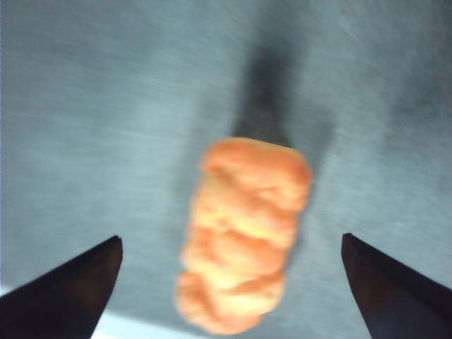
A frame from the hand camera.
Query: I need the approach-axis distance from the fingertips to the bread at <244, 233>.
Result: 0.023 metres.
